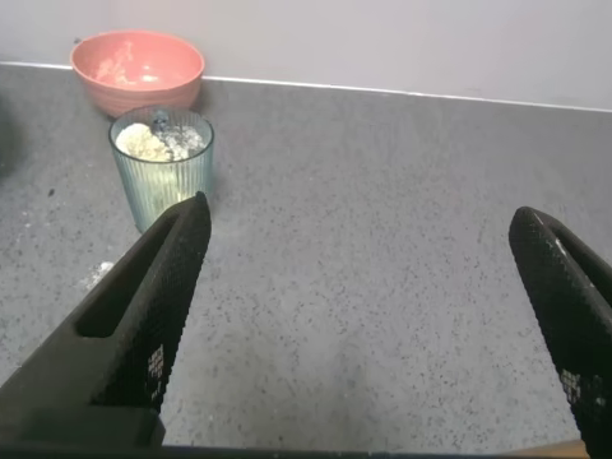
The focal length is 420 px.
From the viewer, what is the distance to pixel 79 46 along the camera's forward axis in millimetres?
495

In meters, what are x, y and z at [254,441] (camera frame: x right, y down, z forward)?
(-0.037, 0.154, 0.299)

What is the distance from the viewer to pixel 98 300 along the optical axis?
0.080 metres

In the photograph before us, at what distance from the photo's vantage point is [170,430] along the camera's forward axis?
0.972ft

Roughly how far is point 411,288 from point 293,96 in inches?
14.57

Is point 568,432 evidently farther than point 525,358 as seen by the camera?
No

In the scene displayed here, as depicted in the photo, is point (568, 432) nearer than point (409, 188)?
Yes

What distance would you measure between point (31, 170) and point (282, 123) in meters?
0.304

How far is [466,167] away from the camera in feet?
1.902

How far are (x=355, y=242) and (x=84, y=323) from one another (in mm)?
384

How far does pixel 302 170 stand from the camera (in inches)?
20.53

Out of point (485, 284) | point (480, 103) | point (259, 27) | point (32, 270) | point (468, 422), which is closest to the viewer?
point (468, 422)

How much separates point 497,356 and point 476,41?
51.1 cm

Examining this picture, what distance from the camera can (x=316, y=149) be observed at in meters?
0.554

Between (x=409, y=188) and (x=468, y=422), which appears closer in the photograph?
(x=468, y=422)

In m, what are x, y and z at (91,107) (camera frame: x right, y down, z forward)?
(-0.274, -0.156, 0.540)

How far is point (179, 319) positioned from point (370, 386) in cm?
28.0

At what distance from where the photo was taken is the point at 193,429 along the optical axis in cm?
29.9

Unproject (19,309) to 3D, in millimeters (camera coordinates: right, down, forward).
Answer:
(-232, 65, 343)

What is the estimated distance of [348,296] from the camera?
399 millimetres

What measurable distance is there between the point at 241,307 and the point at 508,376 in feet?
0.816

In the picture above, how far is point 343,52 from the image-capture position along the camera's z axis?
63.5 cm

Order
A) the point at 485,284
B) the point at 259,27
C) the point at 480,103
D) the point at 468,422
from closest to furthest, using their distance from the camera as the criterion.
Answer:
the point at 468,422 < the point at 485,284 < the point at 259,27 < the point at 480,103
